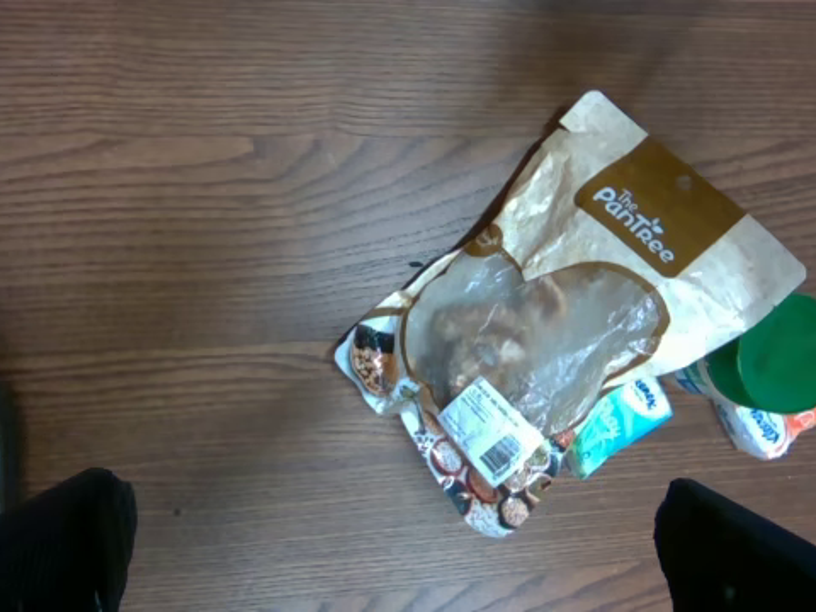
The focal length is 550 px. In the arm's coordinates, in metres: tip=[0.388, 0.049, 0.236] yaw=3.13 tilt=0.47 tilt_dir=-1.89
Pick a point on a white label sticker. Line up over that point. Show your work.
White label sticker: pixel (497, 439)
Where the gripper would land: (327, 360)
Error right in the image: about 0.086 m
Error up in the image: about -0.036 m
Image right, in the arm's axes = (cos(yaw), sin(yaw)) = (cos(3.13), sin(3.13)) = (-1.000, 0.012)
Image up, in the arm's axes = (-sin(yaw), cos(yaw)) = (-0.012, -1.000)
Move = error right * image right + error up * image up = 0.086 * (-1.000, 0.012) + (-0.036) * (-0.012, -1.000) = (-0.086, 0.037) m
Goal = tip + move = (0.388, 0.049) + (-0.086, 0.037) = (0.302, 0.086) m
Length of the move = sqrt((-0.086)^2 + 0.037^2) = 0.094 m
Lined up already (within 0.02 m)? 0.094 >= 0.02, so no
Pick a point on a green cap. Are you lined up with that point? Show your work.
Green cap: pixel (776, 368)
Where the gripper would land: (327, 360)
Error right in the image: about 0.230 m
Error up in the image: about 0.004 m
Image right, in the arm's axes = (cos(yaw), sin(yaw)) = (cos(3.13), sin(3.13)) = (-1.000, 0.012)
Image up, in the arm's axes = (-sin(yaw), cos(yaw)) = (-0.012, -1.000)
Move = error right * image right + error up * image up = 0.230 * (-1.000, 0.012) + 0.004 * (-0.012, -1.000) = (-0.230, -0.001) m
Goal = tip + move = (0.388, 0.049) + (-0.230, -0.001) = (0.158, 0.048) m
Length of the move = sqrt((-0.230)^2 + (-0.001)^2) = 0.230 m
Lined up (within 0.02 m)? 0.230 >= 0.02, so no
